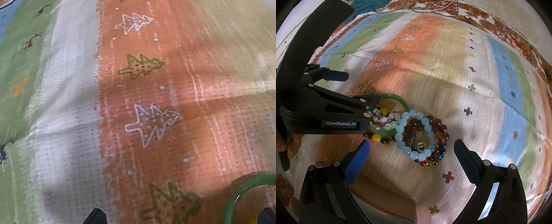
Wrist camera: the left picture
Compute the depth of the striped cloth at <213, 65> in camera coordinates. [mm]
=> 178 millimeters.
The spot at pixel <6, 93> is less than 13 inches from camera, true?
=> Yes.
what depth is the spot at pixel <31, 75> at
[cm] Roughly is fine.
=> 22 centimeters.
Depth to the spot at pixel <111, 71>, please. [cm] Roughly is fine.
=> 20 centimeters.
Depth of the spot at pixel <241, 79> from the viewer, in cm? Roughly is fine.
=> 17 centimeters.
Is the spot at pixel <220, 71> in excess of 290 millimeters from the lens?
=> No.
